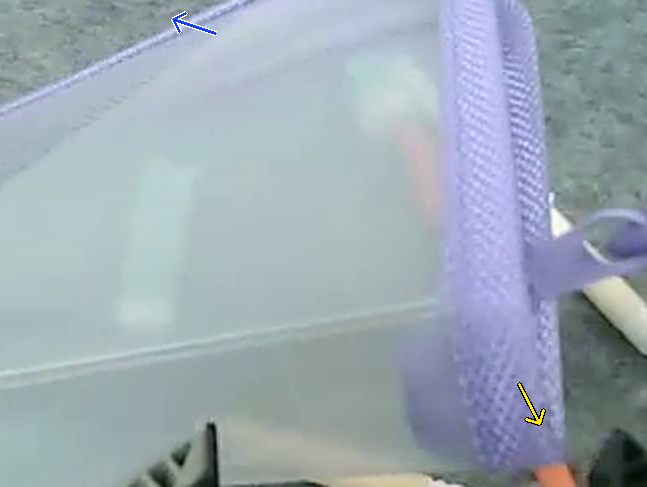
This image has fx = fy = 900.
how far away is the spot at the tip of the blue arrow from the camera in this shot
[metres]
0.348
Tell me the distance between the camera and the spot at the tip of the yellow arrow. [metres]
0.119
